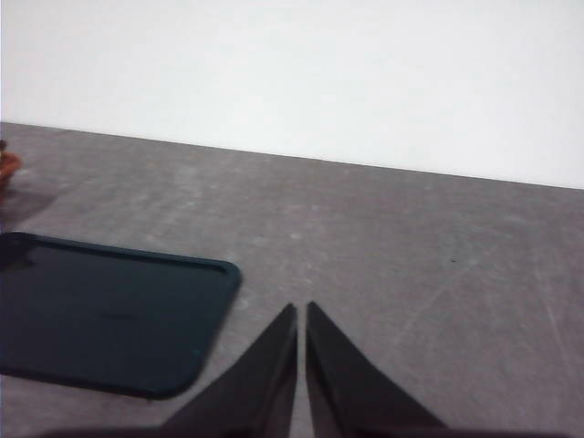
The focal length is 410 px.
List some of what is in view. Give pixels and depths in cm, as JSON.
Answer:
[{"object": "dark tray", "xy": [100, 311], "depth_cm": 35.3}]

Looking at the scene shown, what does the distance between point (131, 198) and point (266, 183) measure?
191mm

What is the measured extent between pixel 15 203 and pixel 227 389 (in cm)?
55.1

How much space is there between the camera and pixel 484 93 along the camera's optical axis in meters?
0.648

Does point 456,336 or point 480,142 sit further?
point 480,142

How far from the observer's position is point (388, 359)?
33.6 cm

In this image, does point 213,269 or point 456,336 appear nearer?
point 456,336

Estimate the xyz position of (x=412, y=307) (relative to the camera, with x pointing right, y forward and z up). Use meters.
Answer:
(0.109, 0.396, -0.087)

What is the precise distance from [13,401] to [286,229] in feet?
1.026

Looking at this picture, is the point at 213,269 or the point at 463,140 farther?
the point at 463,140

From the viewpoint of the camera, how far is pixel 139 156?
0.681 metres

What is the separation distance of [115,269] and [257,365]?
1.194 ft

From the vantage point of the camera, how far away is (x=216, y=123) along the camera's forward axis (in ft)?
2.373

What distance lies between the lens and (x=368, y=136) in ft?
2.301

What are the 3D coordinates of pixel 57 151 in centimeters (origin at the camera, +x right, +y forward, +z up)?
(-39.1, 66.8, 10.6)

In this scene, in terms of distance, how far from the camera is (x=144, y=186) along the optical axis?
0.583 m

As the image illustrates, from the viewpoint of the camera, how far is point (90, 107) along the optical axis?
0.739m

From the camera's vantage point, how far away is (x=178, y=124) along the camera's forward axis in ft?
2.405
